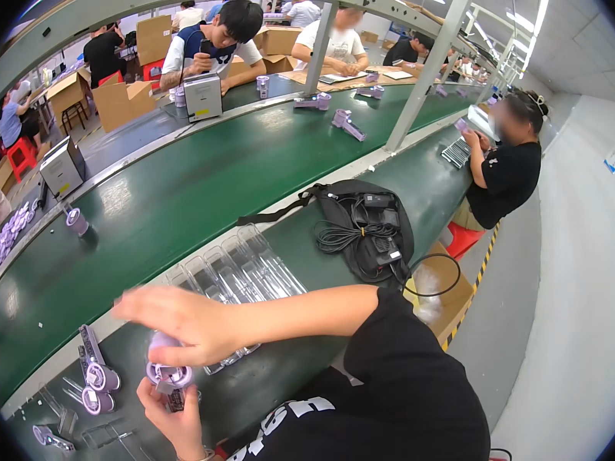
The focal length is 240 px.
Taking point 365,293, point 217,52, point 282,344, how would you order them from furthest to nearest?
point 217,52
point 282,344
point 365,293

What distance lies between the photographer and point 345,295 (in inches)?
11.52

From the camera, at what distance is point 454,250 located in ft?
3.996

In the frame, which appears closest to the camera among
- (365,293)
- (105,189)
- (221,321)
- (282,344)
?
(221,321)

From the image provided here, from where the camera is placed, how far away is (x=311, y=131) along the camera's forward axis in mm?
811

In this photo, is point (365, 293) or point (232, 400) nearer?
point (365, 293)

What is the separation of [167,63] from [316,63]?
664 mm

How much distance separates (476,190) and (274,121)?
95.1cm

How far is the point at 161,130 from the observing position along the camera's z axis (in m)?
0.674

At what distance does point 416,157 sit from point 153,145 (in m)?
0.959

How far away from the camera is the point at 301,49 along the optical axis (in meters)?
1.084

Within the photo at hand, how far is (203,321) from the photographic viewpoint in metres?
0.199

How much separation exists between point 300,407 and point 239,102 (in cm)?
97.0

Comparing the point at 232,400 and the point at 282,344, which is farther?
the point at 282,344

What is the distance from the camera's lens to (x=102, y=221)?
0.461 meters

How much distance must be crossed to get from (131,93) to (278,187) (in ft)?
6.796

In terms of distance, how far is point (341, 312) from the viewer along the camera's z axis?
282 mm

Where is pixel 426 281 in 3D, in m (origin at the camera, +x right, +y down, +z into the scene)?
(0.659, 0.280, 1.167)

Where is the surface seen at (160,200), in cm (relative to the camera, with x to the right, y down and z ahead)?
(-37.3, -7.7, 50.9)

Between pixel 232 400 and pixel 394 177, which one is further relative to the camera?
pixel 394 177

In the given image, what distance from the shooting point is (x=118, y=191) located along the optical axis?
1.651ft

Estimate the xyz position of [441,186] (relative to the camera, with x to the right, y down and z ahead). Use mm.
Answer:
(492, -165, 757)

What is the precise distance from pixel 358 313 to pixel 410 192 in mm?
533
